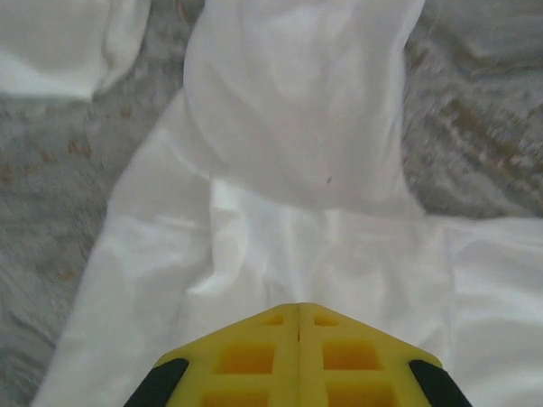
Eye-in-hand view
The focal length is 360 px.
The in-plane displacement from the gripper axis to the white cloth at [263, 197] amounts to 20 mm left and 23 mm down.
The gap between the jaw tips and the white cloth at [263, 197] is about 125 mm.
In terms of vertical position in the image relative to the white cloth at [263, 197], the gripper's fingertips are further down.
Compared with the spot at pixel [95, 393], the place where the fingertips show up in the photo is higher.
